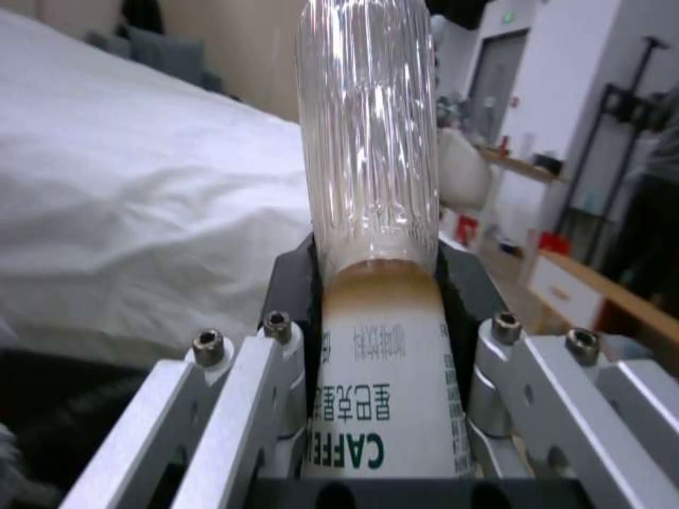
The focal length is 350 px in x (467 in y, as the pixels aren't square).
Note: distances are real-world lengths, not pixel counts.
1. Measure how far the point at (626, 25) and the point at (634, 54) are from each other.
0.8 feet
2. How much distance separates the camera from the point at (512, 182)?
13.3 feet
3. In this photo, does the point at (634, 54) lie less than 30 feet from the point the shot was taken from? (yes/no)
yes
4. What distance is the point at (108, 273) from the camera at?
1.4 feet
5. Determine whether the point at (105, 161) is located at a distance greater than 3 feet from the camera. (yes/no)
no
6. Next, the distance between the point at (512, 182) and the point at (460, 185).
4.9 feet
